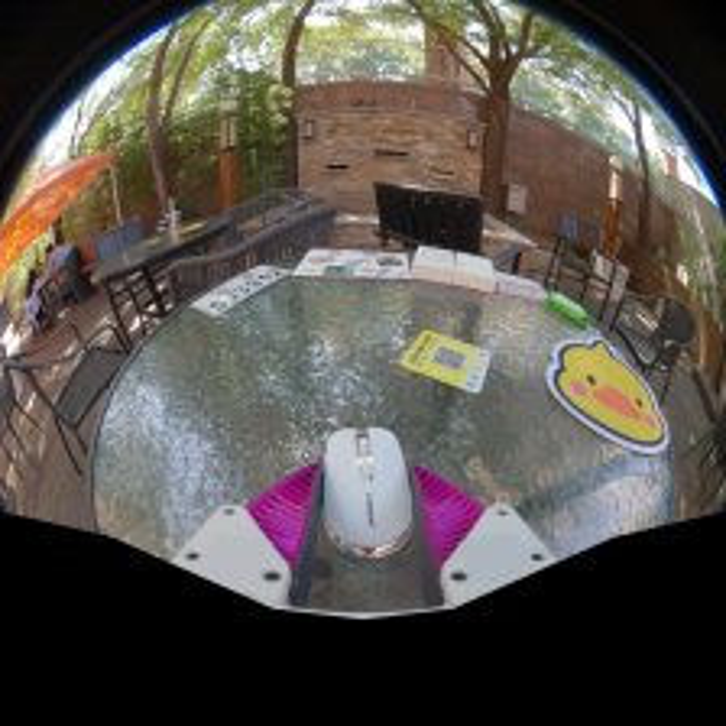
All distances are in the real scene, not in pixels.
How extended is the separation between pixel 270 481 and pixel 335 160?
4.17 m

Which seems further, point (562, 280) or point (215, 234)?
point (562, 280)

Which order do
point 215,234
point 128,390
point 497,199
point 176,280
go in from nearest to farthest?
point 128,390 → point 176,280 → point 215,234 → point 497,199

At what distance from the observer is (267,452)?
210 mm

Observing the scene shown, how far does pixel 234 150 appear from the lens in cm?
239.8

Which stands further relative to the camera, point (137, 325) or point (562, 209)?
point (562, 209)

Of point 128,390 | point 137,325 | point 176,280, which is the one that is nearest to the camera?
point 128,390

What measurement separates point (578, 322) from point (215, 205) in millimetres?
4081

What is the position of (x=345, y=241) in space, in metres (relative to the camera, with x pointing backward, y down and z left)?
(-2.240, -1.016, 0.155)

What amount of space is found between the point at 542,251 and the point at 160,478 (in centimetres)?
362.3

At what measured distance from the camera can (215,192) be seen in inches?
113.17

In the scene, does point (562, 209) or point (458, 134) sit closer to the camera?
point (458, 134)

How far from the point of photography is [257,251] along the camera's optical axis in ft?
2.19

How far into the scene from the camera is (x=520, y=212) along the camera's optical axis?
344.9cm

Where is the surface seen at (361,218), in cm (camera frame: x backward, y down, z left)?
(-220.3, -122.0, 1.9)

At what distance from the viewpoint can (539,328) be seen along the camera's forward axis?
0.37 metres

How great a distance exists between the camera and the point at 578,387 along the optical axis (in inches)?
10.70

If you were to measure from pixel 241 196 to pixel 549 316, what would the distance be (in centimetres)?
378.9

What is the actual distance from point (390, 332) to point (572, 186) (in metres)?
5.18

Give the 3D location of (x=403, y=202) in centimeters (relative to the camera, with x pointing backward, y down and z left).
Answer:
(-94.4, -60.2, -15.1)

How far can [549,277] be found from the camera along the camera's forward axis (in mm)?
2304

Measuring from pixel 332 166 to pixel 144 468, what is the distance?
416.6 cm

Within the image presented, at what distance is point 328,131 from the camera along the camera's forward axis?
2.89 metres
